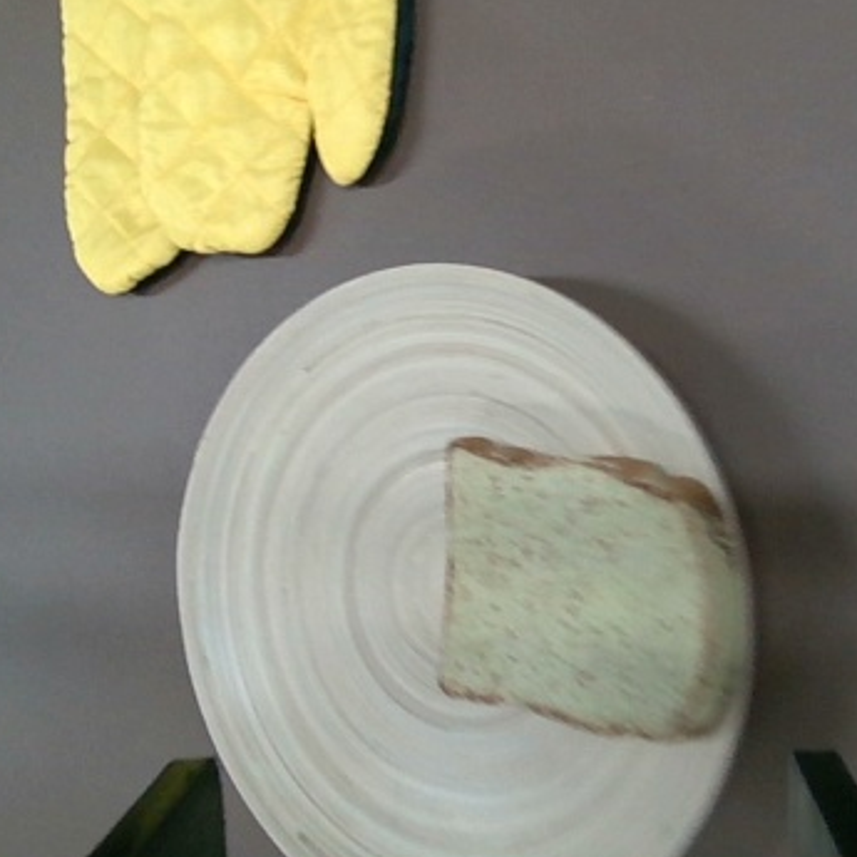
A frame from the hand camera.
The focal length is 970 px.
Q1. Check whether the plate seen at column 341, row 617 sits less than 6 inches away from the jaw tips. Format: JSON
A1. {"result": false}

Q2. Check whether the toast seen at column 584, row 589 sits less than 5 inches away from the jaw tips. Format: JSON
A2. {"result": false}

